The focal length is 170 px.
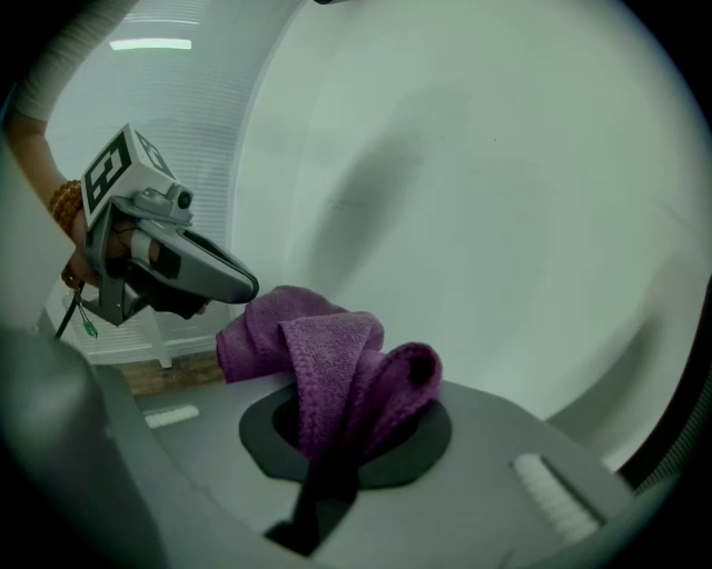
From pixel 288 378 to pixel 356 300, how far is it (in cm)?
38.5

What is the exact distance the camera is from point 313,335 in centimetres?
9.5

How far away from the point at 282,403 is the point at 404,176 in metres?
0.42

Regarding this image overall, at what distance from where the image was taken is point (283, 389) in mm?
71

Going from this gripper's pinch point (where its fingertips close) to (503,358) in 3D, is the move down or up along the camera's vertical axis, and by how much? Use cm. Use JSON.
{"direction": "down", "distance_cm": 7.1}

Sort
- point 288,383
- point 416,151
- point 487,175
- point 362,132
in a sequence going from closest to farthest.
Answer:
point 288,383 → point 487,175 → point 416,151 → point 362,132

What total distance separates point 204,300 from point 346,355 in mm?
118

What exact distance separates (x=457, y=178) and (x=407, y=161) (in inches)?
4.80

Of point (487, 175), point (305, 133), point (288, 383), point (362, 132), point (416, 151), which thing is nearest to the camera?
point (288, 383)

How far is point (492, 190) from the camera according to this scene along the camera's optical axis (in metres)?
0.21

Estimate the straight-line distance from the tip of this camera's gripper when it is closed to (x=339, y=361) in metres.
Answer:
0.02

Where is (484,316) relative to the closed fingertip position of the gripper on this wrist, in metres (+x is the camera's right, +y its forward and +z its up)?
(0.222, 0.133, -0.003)

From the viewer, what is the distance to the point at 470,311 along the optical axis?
25.8 centimetres

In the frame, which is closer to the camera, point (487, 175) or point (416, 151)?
point (487, 175)

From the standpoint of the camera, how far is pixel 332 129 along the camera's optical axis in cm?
46.9

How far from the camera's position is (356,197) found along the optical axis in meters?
0.44

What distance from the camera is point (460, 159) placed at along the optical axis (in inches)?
9.48

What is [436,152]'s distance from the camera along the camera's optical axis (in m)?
0.27

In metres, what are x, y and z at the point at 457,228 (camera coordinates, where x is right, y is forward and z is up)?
(0.181, 0.265, 0.096)

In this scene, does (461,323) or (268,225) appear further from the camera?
(268,225)

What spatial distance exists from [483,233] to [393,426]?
29.7 centimetres

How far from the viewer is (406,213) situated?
33.8 centimetres

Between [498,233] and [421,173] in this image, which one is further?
[421,173]

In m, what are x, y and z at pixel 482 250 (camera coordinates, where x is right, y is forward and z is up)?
(0.209, 0.239, 0.053)

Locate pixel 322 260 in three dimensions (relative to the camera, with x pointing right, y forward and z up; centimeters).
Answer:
(-11.6, 57.5, 7.7)

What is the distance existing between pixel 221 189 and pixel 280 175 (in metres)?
0.27

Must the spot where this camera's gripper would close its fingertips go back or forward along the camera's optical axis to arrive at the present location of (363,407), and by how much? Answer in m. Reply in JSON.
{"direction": "back", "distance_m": 0.030}
